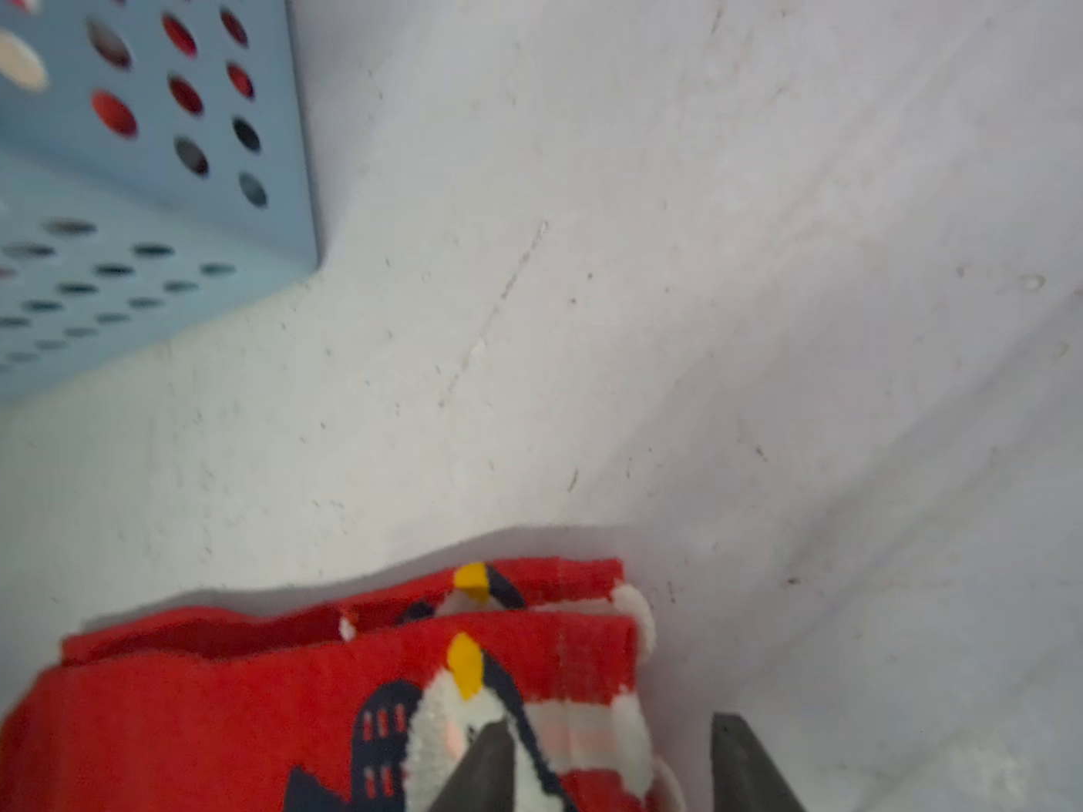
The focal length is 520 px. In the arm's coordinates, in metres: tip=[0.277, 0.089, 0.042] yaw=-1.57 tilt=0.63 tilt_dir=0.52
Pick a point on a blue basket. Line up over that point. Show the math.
Blue basket: pixel (95, 206)
Where the gripper would land: (652, 690)
Offset right in the image ≈ -0.105 m
Offset up in the image ≈ 0.099 m
Image right, in the arm's axes = (cos(yaw), sin(yaw)) = (cos(-1.57), sin(-1.57)) = (0.001, -1.000)
Image up, in the arm's axes = (-sin(yaw), cos(yaw)) = (1.000, 0.001)
Move = offset right × image right + offset up × image up = -0.105 × (0.001, -1.000) + 0.099 × (1.000, 0.001) = (0.099, 0.105) m
Goal = tip + move = (0.277, 0.089) + (0.099, 0.105) = (0.376, 0.194) m
Length of the move = √(0.099² + 0.105²) = 0.144 m
Lined up to begin with (within 0.02 m)? 0.144 ≥ 0.02, so no
